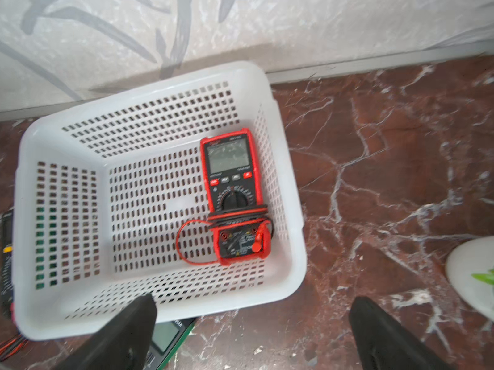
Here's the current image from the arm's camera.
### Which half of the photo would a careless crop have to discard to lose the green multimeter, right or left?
left

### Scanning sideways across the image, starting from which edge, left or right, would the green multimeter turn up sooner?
left

